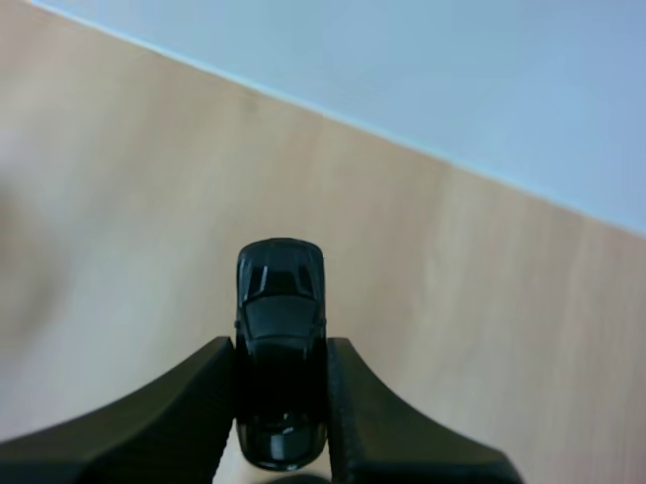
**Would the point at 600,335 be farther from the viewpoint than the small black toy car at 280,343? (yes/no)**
Yes.

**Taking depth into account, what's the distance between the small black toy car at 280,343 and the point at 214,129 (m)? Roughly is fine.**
0.17 m.

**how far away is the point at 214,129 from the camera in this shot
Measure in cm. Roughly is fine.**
24 cm.

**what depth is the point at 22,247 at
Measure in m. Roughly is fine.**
0.21 m.

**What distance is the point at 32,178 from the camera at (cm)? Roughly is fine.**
22 cm.

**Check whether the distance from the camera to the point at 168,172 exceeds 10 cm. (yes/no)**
Yes.

